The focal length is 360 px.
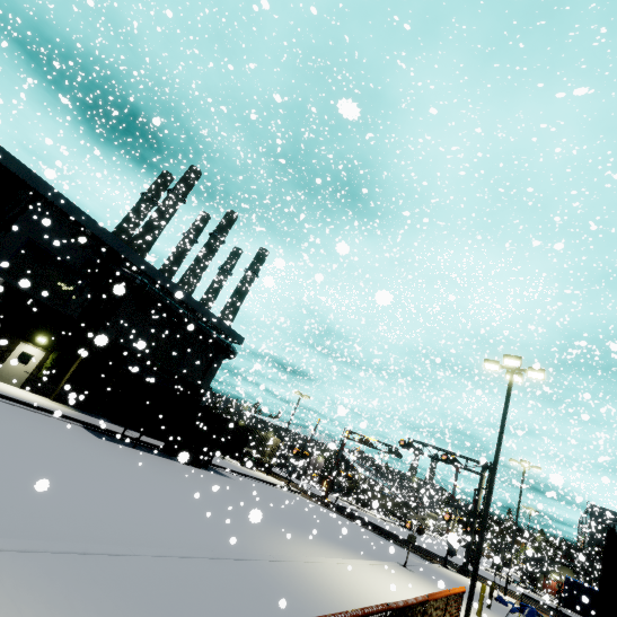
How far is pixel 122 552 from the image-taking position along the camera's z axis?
6.75 meters

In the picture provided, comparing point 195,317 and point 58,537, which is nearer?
point 58,537

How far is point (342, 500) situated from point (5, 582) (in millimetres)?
68686

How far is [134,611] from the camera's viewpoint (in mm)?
5157

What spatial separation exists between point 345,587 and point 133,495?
713cm

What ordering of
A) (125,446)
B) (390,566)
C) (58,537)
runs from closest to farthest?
(58,537)
(390,566)
(125,446)

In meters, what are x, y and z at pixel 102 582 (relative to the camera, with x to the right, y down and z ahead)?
(-3.03, 4.04, 5.53)

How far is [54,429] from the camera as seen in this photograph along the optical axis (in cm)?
1676

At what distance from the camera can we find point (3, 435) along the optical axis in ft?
39.9

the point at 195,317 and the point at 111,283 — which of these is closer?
the point at 111,283

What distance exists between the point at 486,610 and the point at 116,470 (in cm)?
1836

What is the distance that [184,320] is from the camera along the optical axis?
2900cm

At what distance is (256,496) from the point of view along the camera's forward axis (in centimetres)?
2347

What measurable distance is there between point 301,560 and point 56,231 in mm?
22995

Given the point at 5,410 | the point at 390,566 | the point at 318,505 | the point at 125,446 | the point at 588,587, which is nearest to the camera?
the point at 5,410

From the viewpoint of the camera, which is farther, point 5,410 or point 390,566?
point 390,566

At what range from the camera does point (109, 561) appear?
630cm

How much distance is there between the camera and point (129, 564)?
6485 mm

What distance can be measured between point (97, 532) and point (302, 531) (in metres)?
13.1

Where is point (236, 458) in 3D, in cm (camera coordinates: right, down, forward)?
(-531, 1121, 2738)

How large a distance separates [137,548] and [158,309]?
23.8m

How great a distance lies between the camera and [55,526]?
7.41m

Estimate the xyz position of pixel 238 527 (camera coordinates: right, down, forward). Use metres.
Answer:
(-2.56, 8.13, 13.66)
